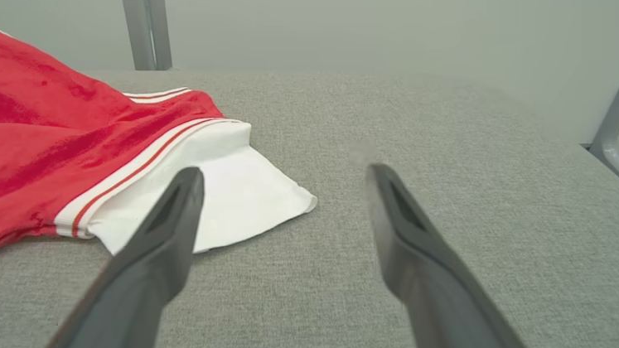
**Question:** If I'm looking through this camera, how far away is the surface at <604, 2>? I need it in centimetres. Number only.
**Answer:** 79.2

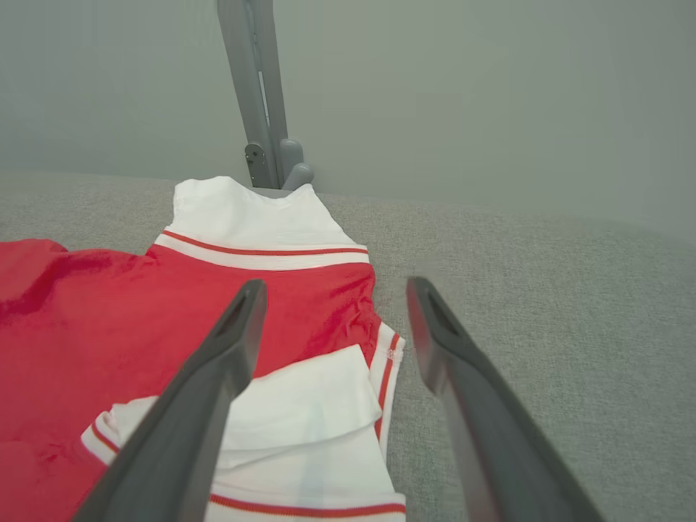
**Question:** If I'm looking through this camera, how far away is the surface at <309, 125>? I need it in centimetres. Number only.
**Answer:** 58.7

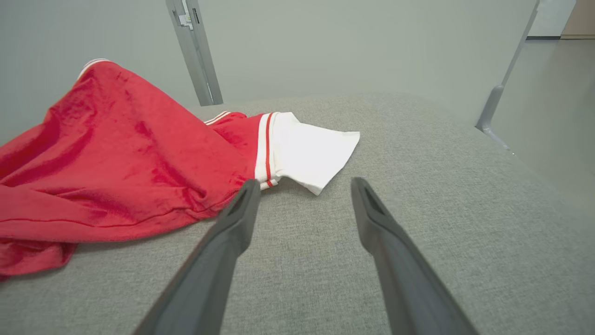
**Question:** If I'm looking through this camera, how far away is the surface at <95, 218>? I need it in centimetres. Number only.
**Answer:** 18.6

